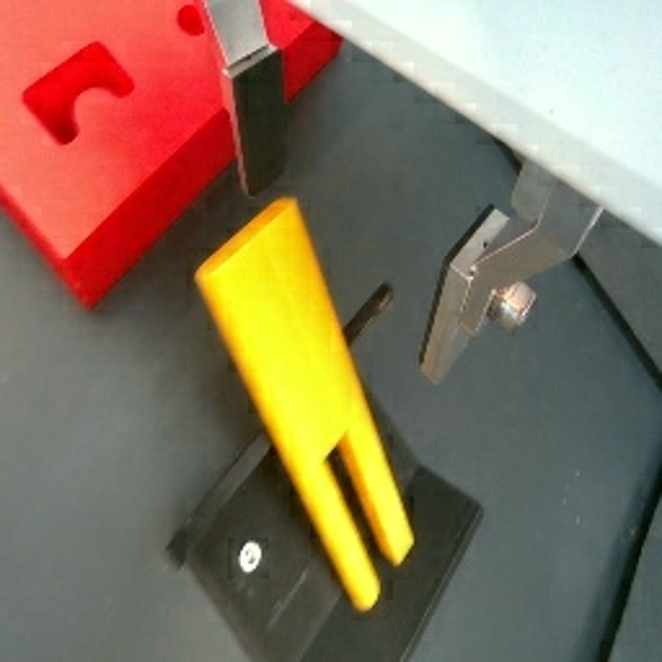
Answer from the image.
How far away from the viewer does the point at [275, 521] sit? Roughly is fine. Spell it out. twenty-one centimetres
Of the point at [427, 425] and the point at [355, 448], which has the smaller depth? the point at [355, 448]
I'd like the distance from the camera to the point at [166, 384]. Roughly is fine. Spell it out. twenty-one centimetres
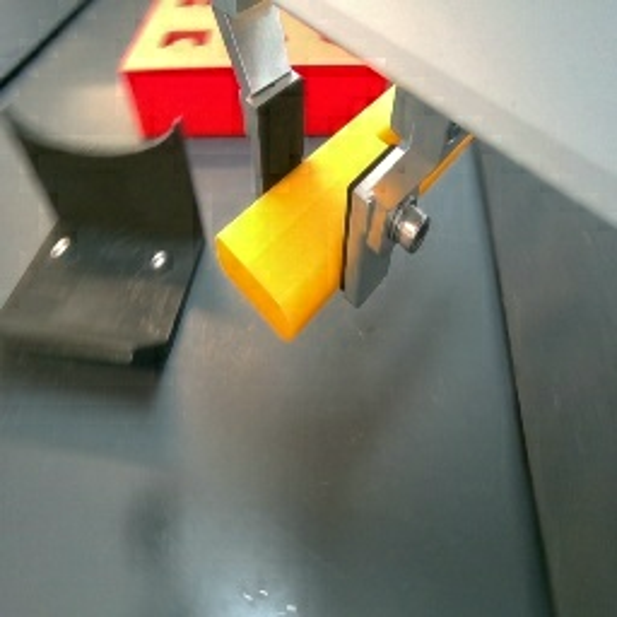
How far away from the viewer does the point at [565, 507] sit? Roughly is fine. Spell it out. seventeen centimetres
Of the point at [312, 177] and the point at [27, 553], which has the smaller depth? the point at [312, 177]
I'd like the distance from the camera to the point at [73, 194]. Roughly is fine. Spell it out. twenty-seven centimetres
